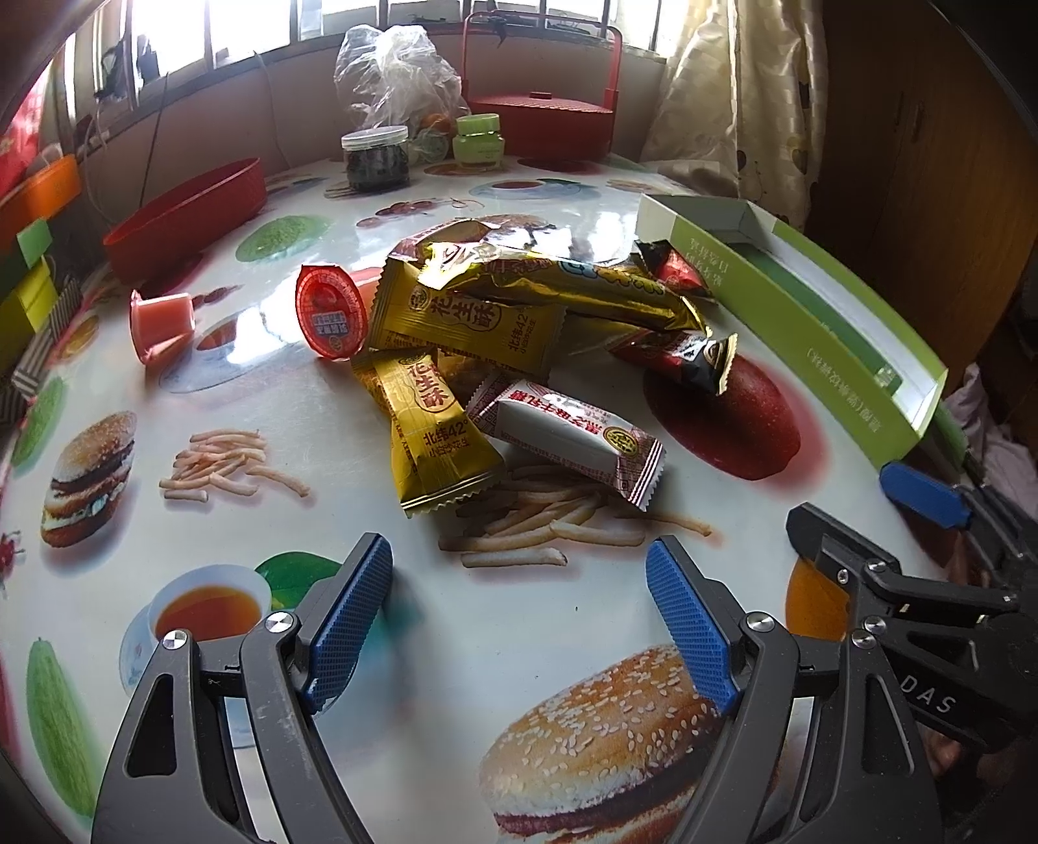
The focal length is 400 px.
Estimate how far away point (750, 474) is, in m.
0.146
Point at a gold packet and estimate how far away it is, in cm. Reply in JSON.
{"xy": [435, 429], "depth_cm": 12.9}
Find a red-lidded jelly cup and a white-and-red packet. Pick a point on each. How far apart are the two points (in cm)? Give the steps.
Red-lidded jelly cup: pixel (331, 312), depth ≈ 15.4 cm
White-and-red packet: pixel (571, 439), depth ≈ 13.0 cm
Offset in the image plane ≈ 11.2 cm
Depth offset = 15.4 - 13.0 = 2.4 cm
Total distance = √(offset in the image plane² + depth offset²) = √(11.2² + 2.4²) = 11.5 cm
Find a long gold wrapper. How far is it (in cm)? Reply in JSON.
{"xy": [571, 286], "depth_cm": 15.6}
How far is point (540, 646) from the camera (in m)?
0.106
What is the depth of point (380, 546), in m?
0.107
